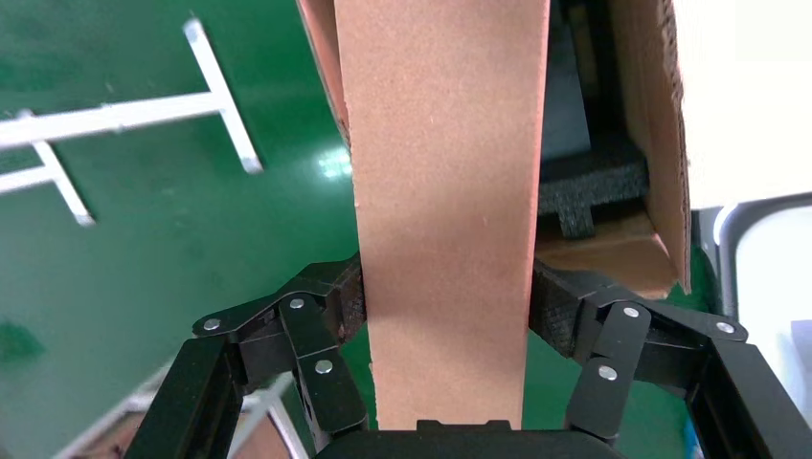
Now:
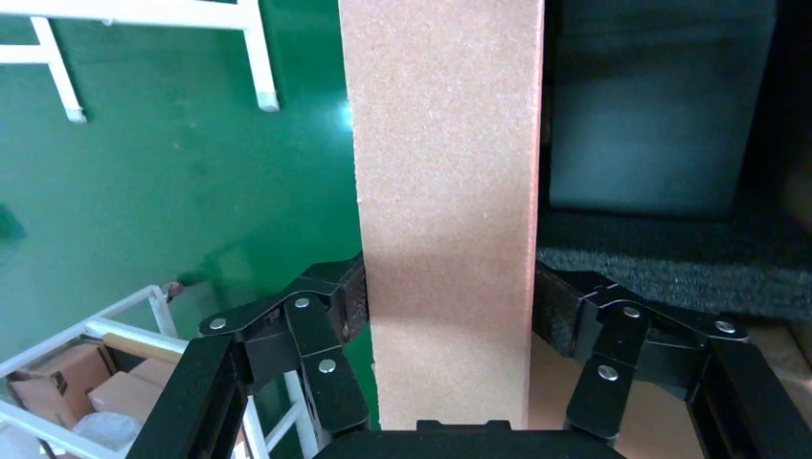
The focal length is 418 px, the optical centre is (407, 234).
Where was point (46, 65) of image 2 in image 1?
[52, 182]
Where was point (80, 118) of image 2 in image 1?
[90, 221]
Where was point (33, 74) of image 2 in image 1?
[39, 192]
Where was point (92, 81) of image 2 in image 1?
[92, 186]
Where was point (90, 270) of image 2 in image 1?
[115, 361]
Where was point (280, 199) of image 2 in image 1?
[278, 248]
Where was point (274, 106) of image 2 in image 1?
[258, 167]
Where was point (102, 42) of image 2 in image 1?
[97, 150]
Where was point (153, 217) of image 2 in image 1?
[167, 294]
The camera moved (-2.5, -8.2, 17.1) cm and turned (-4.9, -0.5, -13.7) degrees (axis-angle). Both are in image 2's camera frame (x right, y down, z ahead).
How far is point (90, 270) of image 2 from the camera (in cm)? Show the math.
Same point in image 1: (115, 361)
Lens distortion: small
Corrected for the turn = (115, 361) rotated by (4.9, 0.5, 13.7) degrees = (108, 252)
Disparity in x = 108 - 90 = 18 px
Pixels from centre = 108 - 407 = -299 px
Depth = (focal length * move right - pixels from centre * move ahead) / disparity = (418 * (-2.5) - (-299) * 17.1) / 18 = (-1045 - (-5112.9)) / 18 = 4067.9 / 18 = 226.0 cm
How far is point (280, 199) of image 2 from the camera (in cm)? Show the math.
Same point in image 1: (278, 248)
Lens distortion: small
Corrected for the turn = (278, 248) rotated by (4.9, 0.5, 13.7) degrees = (286, 182)
Disparity in y = 182 - 199 = -17 px
Pixels from centre = 182 - 234 = -52 px
Depth = (focal length * move down - pixels from centre * move ahead) / disparity = (418 * (-8.2) - (-52) * 17.1) / (-17) = (-3427.6 - (-889.2)) / (-17) = -2538.4 / (-17) = 149.3 cm
